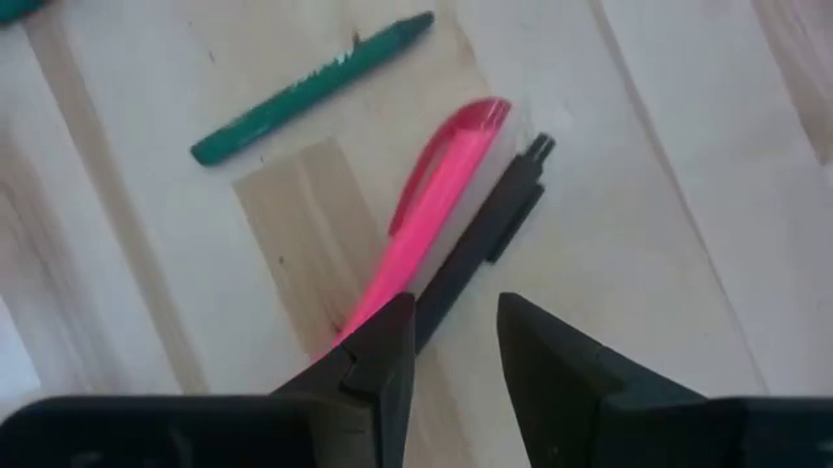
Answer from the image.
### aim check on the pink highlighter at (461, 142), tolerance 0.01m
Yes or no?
no

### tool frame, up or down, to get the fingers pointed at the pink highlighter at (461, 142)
Up.

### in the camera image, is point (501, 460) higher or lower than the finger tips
Lower.

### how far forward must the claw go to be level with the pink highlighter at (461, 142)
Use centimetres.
Approx. 4cm.

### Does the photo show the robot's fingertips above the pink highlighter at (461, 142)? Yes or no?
No.

